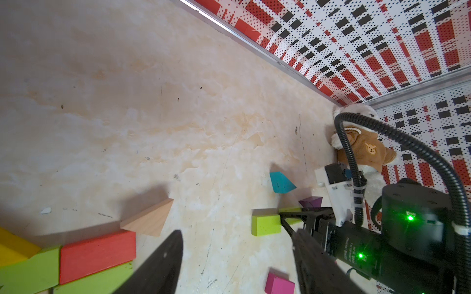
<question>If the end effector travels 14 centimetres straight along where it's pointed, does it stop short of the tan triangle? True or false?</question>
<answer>False</answer>
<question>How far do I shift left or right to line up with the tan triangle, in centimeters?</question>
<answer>10.1 left</answer>
